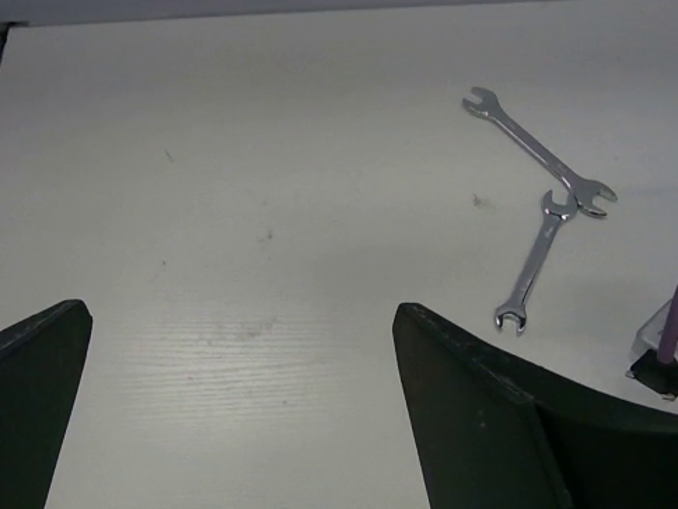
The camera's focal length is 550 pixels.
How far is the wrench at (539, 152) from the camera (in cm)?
51.0
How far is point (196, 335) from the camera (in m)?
0.45
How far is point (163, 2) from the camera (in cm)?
62.0
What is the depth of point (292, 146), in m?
0.53
